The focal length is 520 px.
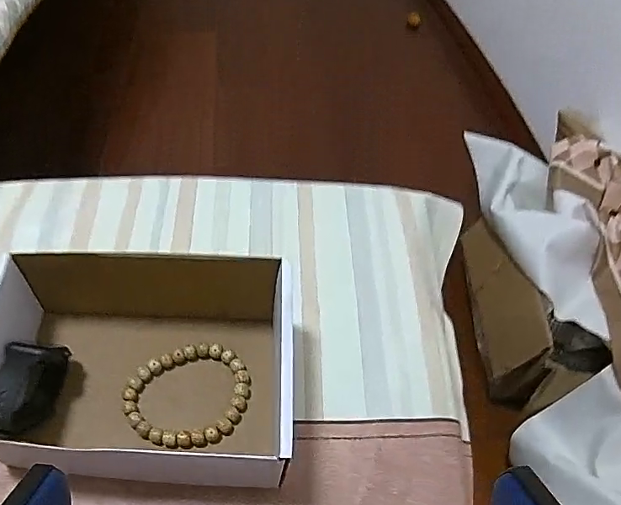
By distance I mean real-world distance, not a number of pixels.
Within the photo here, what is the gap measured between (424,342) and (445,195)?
79.5cm

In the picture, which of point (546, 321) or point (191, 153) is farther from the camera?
point (191, 153)

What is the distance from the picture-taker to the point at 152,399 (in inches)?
12.19

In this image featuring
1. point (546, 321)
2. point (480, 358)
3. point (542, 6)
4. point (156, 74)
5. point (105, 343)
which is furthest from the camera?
point (156, 74)

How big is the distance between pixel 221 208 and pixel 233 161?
2.317ft

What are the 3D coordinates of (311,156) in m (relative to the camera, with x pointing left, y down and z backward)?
(-0.004, -0.210, -1.128)

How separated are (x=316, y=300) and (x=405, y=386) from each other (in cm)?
8.8

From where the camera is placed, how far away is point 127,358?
325 mm

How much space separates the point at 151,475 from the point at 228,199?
0.233 m

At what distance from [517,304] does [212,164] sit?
67.7cm

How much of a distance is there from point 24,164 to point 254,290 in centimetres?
97.2

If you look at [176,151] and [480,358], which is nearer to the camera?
[480,358]

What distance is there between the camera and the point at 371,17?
5.238 ft

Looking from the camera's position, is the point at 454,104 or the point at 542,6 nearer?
the point at 542,6

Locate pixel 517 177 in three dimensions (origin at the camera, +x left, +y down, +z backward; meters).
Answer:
(-0.351, -0.135, -0.833)

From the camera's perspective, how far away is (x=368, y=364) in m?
0.344

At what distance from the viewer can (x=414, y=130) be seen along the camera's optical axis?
1231 millimetres

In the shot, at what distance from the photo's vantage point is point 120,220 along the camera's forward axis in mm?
398

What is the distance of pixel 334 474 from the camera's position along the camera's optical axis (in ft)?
0.969

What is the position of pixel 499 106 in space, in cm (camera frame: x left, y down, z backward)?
(-50.8, -40.3, -130.2)

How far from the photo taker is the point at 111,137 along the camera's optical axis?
1116 mm

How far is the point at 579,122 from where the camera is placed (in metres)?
0.839

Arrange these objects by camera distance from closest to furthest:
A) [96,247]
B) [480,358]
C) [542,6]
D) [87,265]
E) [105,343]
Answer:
[87,265] → [105,343] → [96,247] → [480,358] → [542,6]
